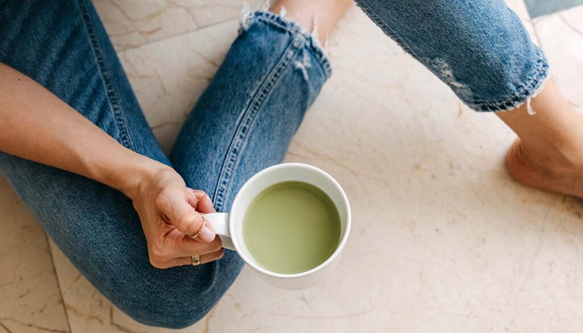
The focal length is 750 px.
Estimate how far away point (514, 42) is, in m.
0.656
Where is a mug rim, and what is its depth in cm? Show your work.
Location: (320, 264)
Edges: (231, 234), (349, 206)
Apparent size = √((349 - 231)² + (234 - 206)²) = 121 px
Physical size ≈ 9.9 cm
Depth = focal length × physical size / apparent size = 750 × 9.9 / 121 = 61.4 cm
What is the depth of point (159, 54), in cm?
92.1
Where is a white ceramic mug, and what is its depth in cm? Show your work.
Location: (251, 191)
Edges: (216, 232), (349, 209)
Apparent size = √((349 - 216)² + (232 - 209)²) = 135 px
Physical size ≈ 11.2 cm
Depth = focal length × physical size / apparent size = 750 × 11.2 / 135 = 62.2 cm
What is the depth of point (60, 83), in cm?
74.3
